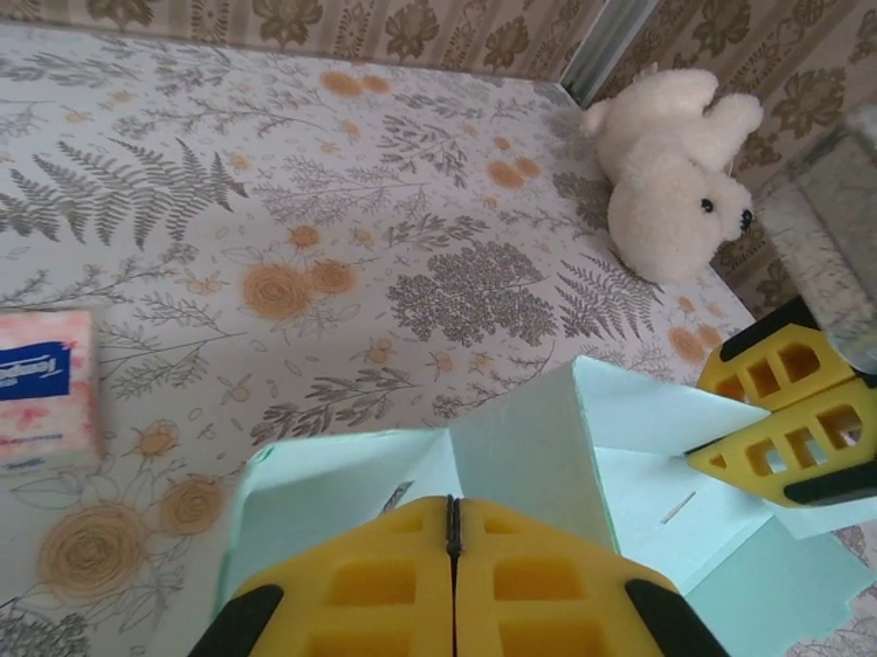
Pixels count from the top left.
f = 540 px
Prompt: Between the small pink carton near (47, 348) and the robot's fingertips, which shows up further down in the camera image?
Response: The robot's fingertips

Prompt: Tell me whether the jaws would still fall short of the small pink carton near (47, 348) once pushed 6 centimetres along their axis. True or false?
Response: True

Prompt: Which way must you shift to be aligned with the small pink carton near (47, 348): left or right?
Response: left

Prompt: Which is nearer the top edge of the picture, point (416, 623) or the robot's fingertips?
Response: The robot's fingertips

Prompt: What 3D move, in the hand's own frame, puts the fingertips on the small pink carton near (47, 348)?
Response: Left: 18.5 centimetres, down: 4.3 centimetres, forward: 14.6 centimetres

